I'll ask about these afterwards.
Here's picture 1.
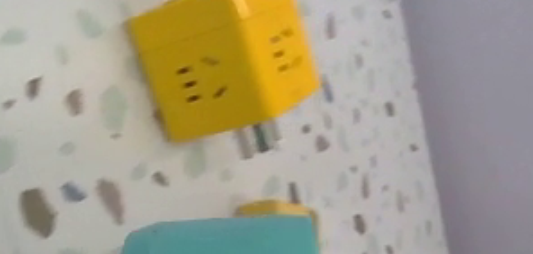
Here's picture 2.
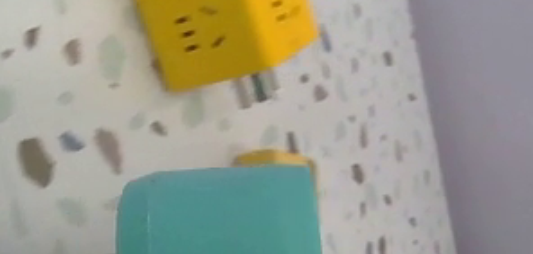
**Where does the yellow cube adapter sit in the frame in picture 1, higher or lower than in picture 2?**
lower

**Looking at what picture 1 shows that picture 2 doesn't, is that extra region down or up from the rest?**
up

